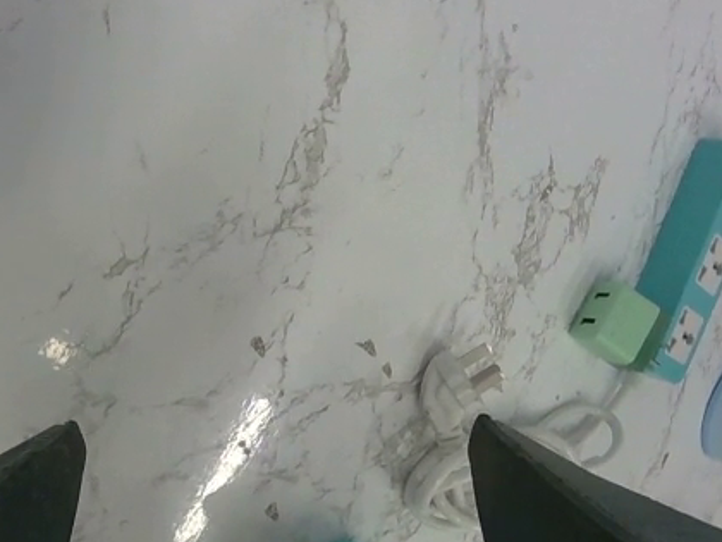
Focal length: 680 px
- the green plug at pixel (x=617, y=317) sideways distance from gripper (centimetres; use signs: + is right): 20.1
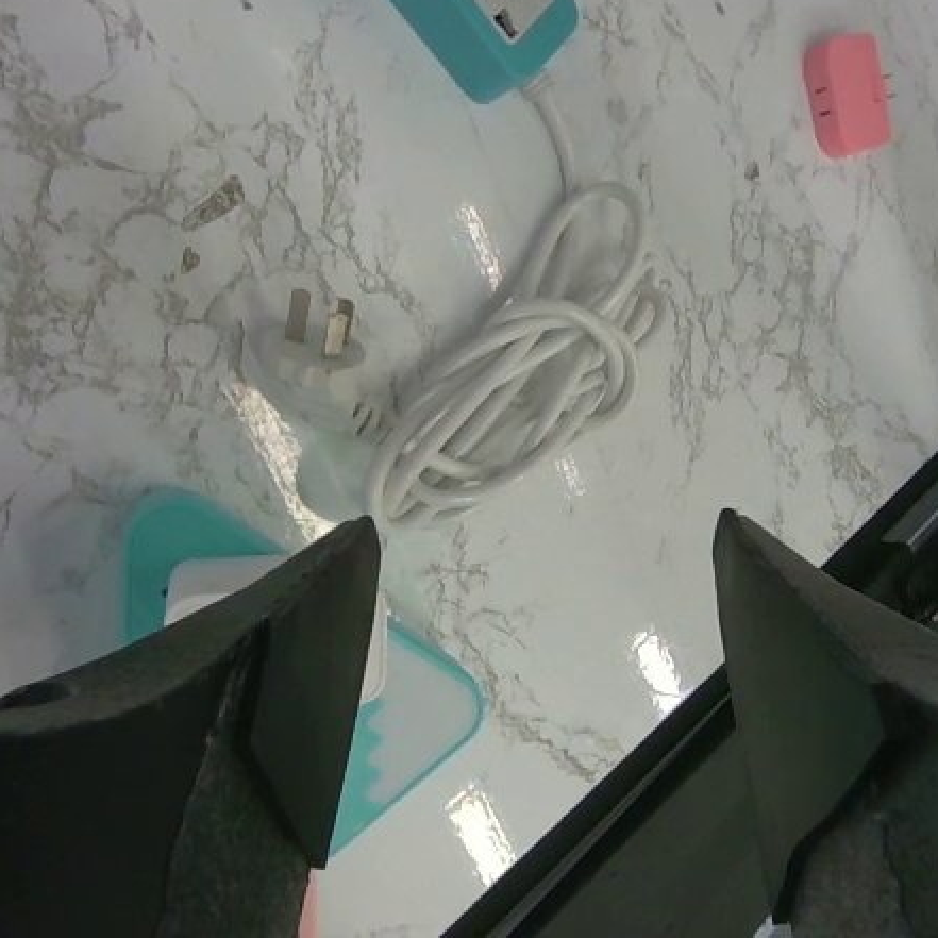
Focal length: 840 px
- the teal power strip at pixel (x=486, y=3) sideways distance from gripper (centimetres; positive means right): -2.3
